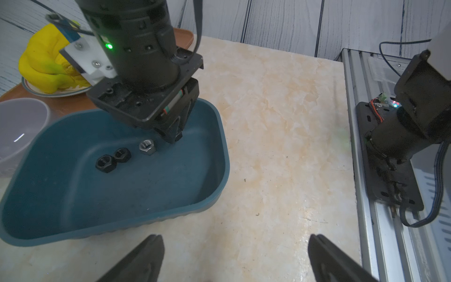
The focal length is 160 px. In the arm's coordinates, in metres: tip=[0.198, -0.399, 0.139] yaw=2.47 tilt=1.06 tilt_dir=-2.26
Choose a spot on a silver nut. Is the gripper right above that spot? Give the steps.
Silver nut: at (147, 146)
Spot straight below the gripper: (228, 250)
Error right in the picture ~ -0.134 m
Error up in the picture ~ 0.135 m
Picture right, in the arm's axes = (cos(yaw), sin(yaw)) = (cos(2.47), sin(2.47)) = (-0.783, 0.622)
Picture up, in the arm's axes = (-sin(yaw), cos(yaw)) = (-0.622, -0.783)
Move = error right * picture right + error up * picture up = -0.134 * (-0.783, 0.622) + 0.135 * (-0.622, -0.783) = (0.021, -0.189) m
Target = tip + move = (0.198, -0.399) + (0.021, -0.189) = (0.219, -0.588) m
Length of the move = sqrt(0.021**2 + (-0.189)**2) = 0.190 m
Lined up (within 0.02 m)? 0.190 >= 0.02, so no
